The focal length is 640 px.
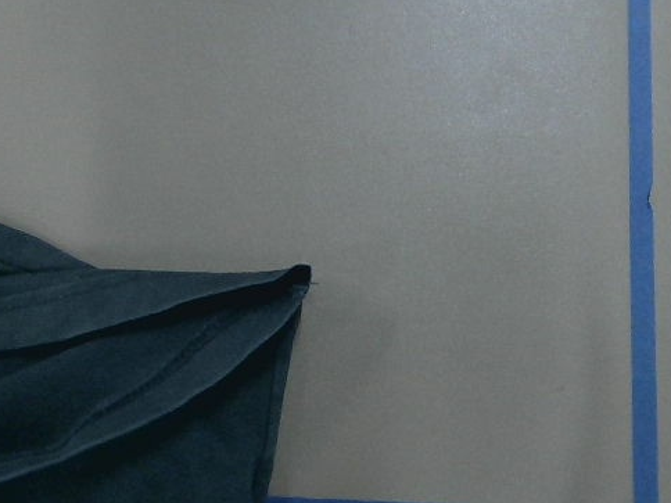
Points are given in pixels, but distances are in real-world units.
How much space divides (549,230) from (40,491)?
229 millimetres

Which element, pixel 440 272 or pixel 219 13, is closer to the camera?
pixel 440 272

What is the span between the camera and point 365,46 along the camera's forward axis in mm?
283

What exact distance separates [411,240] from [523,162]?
0.059 metres

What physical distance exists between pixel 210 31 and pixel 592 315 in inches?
8.14

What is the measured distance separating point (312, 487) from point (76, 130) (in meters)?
0.183

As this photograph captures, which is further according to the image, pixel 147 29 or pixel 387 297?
pixel 147 29

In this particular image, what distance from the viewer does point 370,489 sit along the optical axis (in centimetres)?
25.9

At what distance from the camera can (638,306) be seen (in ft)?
0.856

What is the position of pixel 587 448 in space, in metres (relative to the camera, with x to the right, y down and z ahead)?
(0.101, 0.079, 0.255)

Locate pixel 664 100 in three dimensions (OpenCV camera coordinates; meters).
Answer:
(0.143, -0.066, 0.271)

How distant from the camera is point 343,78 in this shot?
282mm

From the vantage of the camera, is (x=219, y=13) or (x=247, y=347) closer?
(x=247, y=347)

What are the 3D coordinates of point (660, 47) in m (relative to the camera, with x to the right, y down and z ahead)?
(0.143, -0.090, 0.275)

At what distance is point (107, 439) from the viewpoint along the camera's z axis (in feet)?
0.836

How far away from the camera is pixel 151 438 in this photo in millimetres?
258

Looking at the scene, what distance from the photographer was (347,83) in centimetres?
28.1

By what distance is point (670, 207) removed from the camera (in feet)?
0.871

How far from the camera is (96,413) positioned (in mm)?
257

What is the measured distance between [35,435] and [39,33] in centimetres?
17.5

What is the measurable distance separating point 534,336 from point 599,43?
13.2 centimetres
